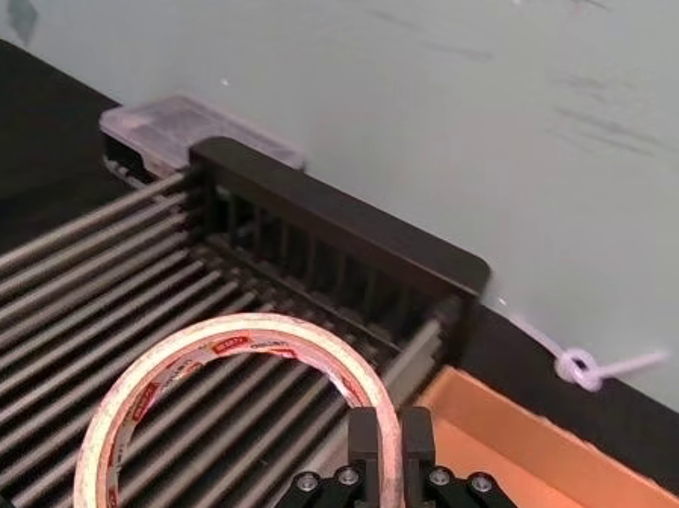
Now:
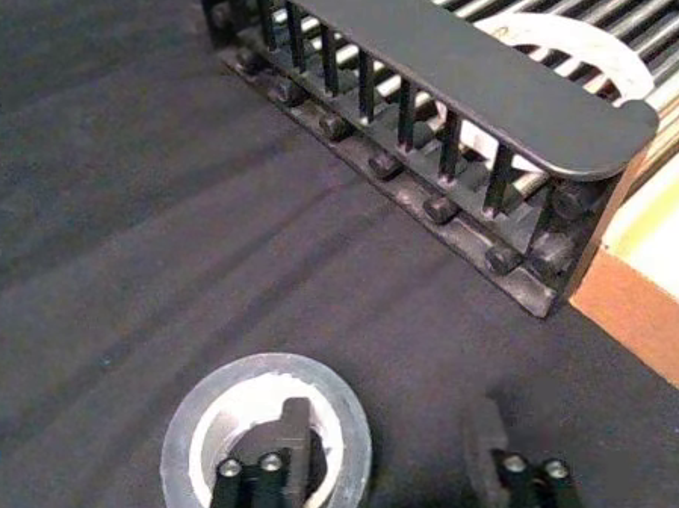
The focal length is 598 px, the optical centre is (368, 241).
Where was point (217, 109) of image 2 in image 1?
out of view
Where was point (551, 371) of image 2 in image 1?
out of view
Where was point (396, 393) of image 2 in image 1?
out of view
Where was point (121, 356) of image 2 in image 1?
out of view
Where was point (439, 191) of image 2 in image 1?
out of view
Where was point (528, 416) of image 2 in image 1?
out of view
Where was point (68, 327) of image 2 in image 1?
out of view
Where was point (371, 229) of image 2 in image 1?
out of view
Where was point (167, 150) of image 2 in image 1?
out of view
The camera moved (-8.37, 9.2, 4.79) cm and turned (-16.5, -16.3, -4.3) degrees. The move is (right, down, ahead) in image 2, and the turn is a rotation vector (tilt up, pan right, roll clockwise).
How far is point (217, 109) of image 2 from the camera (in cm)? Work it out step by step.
Same point in image 1: out of view, so can't triangulate
Depth ≈ 28.9 cm
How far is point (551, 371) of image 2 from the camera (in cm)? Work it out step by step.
Same point in image 1: out of view, so can't triangulate
Depth ≈ 20.5 cm
